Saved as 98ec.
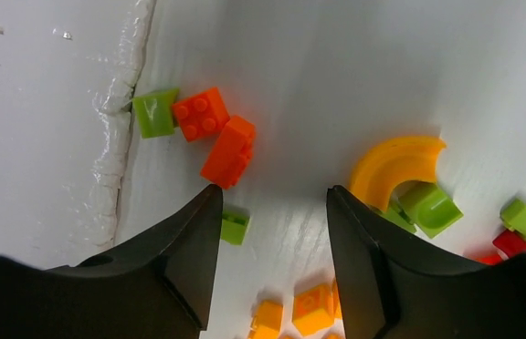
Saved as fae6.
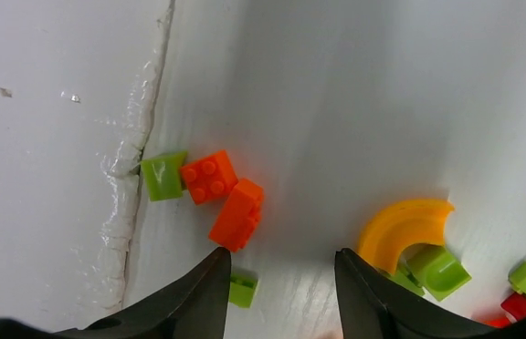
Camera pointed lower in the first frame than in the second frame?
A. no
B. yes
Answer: B
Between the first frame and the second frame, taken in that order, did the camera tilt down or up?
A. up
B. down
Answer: A
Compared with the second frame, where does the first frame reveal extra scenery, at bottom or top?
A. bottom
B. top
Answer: A
